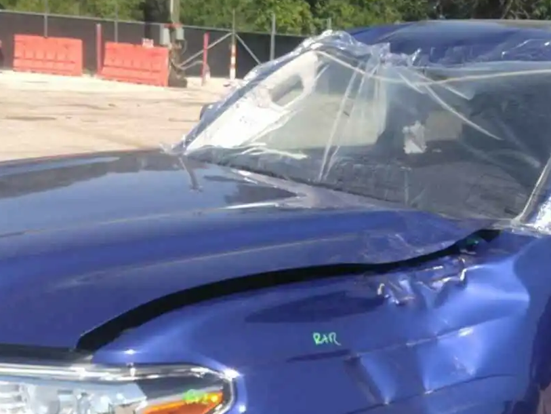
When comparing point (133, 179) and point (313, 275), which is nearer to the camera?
point (313, 275)

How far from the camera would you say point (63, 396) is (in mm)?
1980

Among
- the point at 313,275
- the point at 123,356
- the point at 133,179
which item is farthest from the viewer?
the point at 133,179

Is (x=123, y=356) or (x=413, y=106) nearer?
(x=123, y=356)

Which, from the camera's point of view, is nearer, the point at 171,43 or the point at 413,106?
the point at 413,106

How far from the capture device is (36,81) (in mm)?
29877

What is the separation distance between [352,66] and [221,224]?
1.42m

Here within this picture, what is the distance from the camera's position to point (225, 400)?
6.60 ft

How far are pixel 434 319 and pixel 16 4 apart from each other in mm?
46905

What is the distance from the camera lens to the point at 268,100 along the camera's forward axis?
4.02m

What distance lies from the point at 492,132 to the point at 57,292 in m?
1.64

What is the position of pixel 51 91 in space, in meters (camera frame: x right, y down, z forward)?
(-5.48, -2.79, 26.13)

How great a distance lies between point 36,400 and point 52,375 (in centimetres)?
6

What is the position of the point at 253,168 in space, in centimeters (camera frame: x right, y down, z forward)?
(-7, -13, 359)

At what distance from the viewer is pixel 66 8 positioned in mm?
45687

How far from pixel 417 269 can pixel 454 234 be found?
243 mm

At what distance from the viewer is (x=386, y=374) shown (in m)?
2.24

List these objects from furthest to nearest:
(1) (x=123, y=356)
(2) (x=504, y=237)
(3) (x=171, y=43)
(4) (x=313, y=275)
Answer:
(3) (x=171, y=43)
(2) (x=504, y=237)
(4) (x=313, y=275)
(1) (x=123, y=356)

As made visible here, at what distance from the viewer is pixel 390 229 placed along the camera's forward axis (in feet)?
8.82

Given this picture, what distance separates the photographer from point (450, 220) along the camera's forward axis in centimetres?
286

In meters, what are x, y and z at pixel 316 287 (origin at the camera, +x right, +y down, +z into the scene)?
(0.09, 0.18, 2.31)

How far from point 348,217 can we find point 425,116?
851mm

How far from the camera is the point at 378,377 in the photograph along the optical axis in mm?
2226
